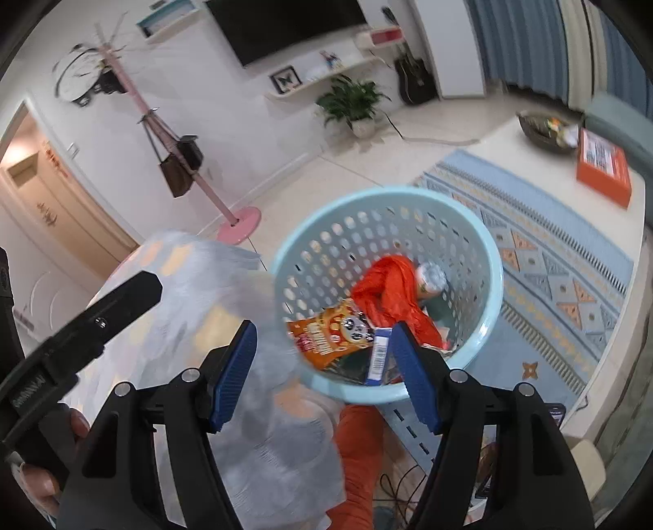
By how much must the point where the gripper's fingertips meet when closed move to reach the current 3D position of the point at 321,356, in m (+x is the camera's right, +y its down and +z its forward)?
(-0.006, 0.066, 0.140)

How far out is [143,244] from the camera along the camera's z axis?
1.176 ft

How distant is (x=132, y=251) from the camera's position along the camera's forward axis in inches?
103.09

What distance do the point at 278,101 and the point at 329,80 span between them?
43.6cm

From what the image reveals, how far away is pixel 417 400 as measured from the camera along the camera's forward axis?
75mm

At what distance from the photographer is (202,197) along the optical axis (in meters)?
1.613

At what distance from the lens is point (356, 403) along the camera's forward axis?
18.6 cm

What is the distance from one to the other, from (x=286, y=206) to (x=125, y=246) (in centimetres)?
255.0

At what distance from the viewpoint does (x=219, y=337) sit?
0.580ft

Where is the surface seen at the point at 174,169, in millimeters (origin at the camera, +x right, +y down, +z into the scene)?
(-854, -535, 1152)

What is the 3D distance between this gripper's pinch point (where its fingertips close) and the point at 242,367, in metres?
0.052

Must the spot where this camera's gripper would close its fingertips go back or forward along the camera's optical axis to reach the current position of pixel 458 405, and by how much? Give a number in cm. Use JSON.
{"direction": "back", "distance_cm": 7.0}

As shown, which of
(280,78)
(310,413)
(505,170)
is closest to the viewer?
(310,413)

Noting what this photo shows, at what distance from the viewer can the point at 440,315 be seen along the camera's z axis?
0.400 meters

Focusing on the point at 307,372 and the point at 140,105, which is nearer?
the point at 307,372

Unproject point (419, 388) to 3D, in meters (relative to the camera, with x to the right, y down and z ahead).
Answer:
(0.033, 0.043, 0.076)

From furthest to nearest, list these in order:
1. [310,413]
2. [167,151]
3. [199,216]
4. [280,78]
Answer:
[199,216]
[280,78]
[167,151]
[310,413]

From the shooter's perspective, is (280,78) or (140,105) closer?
(140,105)

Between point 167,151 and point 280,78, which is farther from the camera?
point 280,78

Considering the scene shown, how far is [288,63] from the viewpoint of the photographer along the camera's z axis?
4.361ft

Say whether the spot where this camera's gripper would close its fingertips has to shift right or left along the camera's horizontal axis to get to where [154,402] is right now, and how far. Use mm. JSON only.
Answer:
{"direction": "left", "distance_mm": 57}

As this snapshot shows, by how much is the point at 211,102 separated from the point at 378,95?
1.164m

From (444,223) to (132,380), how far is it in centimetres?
41.5

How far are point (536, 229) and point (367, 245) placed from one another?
451 mm

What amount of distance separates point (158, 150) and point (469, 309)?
1627mm

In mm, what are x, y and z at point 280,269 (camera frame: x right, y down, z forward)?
(-58, 5, 320)

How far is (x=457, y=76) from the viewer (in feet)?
5.057
